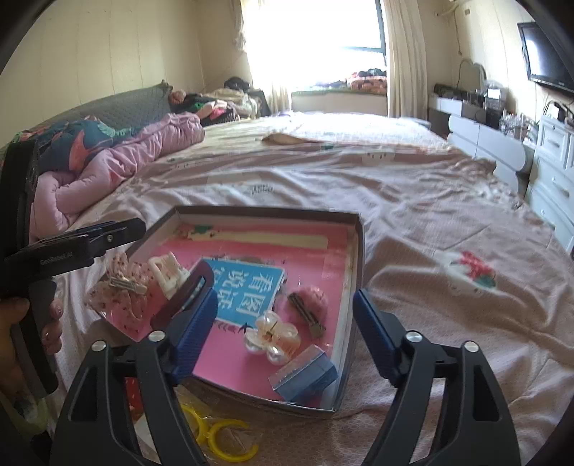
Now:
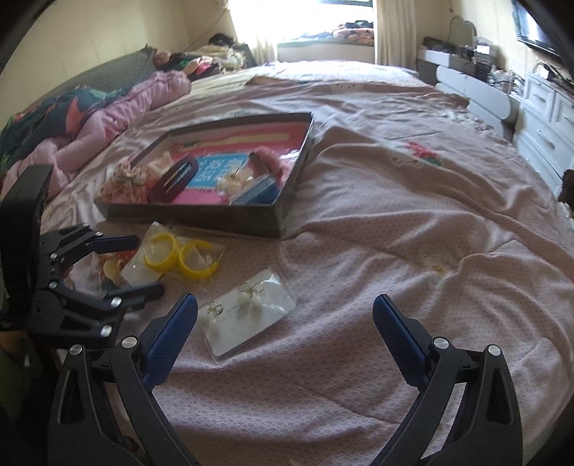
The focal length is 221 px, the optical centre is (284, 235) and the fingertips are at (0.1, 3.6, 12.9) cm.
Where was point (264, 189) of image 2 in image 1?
[320, 376]
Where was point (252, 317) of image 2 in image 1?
out of view
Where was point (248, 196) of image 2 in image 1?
[298, 383]
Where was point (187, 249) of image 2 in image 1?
[219, 431]
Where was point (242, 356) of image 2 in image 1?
out of view
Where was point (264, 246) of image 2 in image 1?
[313, 426]
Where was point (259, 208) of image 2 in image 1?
[317, 410]
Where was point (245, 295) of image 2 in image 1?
out of view
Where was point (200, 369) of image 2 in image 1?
out of view
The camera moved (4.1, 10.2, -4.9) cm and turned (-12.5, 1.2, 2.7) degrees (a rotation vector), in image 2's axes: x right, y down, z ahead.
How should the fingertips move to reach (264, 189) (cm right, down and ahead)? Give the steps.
In image 1: (320, 376)
Lens distortion: too large to triangulate
Estimated depth: about 18.8 cm
Right of the camera = (x - centre x) * depth / focal length = (264 - 284) * 18.8 / 221 = -1.7 cm
Down from the camera = (y - centre y) * depth / focal length = (189 - 235) * 18.8 / 221 = -3.9 cm
From the fingertips = (right, down, depth) - fingertips = (-1.7, -3.9, 18.8) - (0.1, 3.6, 12.9) = (-1.8, -7.5, 5.9) cm
Between the fingers? no
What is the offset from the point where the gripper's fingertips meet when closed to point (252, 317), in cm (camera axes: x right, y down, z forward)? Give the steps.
In image 1: out of view, so can't triangulate
Estimated depth: about 13.6 cm
Right of the camera: about -2.1 cm
Down from the camera: about 5.4 cm
From the fingertips = (right, down, depth) - fingertips = (-2.1, 5.4, 13.6) - (0.1, 3.6, 12.9) = (-2.2, 1.8, 0.7) cm
Between the fingers? no
